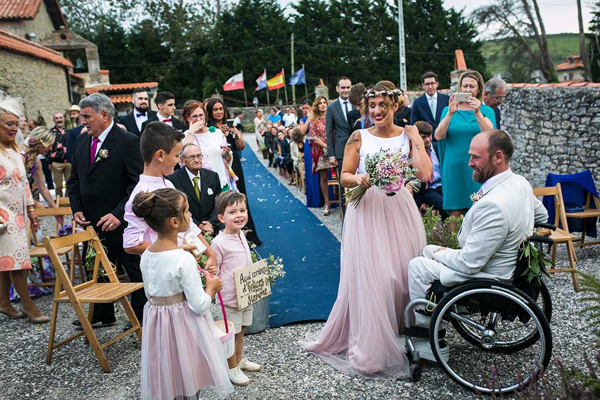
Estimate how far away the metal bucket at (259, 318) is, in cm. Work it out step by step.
Endpoints: (269, 296), (246, 334)
True span: about 40.1 cm
Apparent span = sqrt((269 - 246)^2 + (334 - 296)^2) = 44 px
Focal length: about 550 px
Depth = focal length * true span / apparent span = 550 * 40.1 / 44 = 501.2 cm
